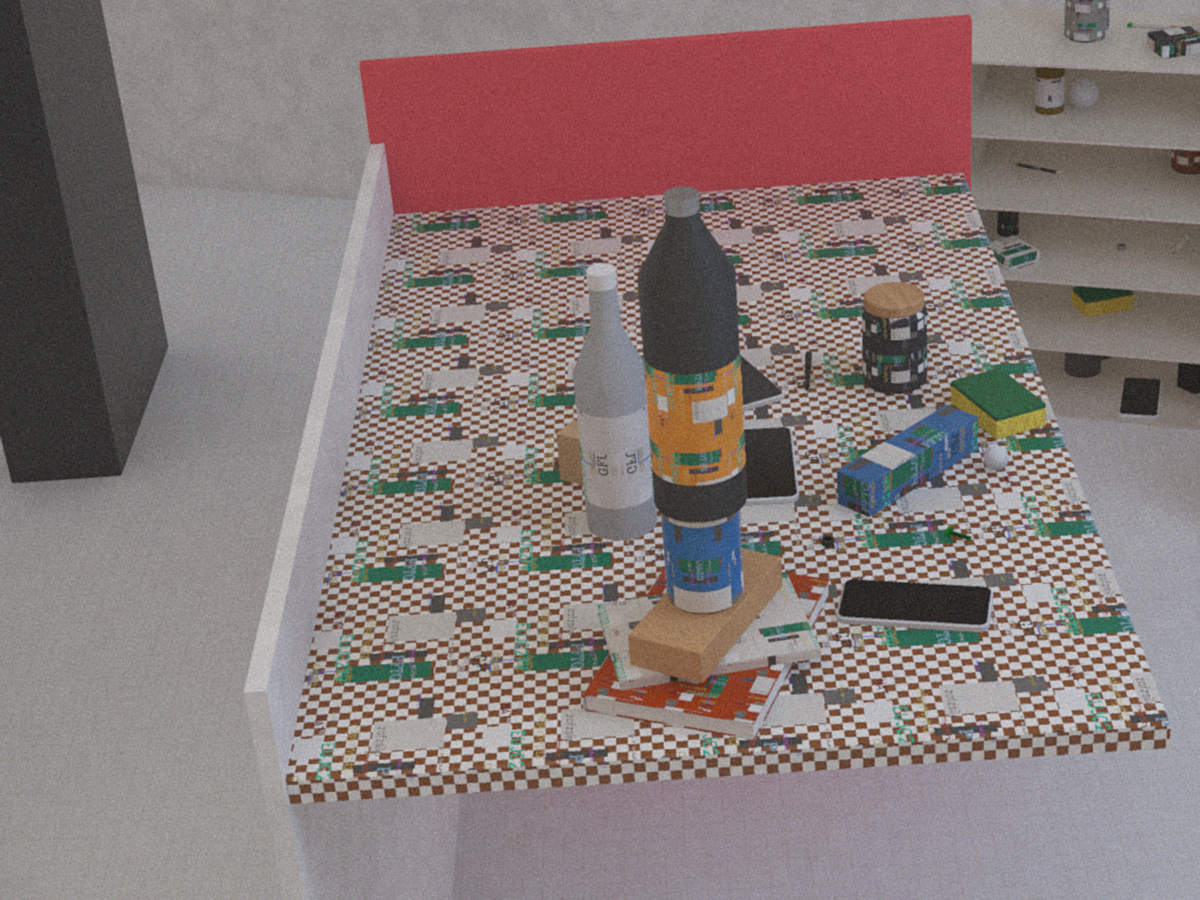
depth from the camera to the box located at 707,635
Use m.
approximately 2.08 metres
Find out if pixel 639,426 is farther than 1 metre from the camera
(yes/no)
yes
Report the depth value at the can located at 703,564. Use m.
approximately 2.08 metres
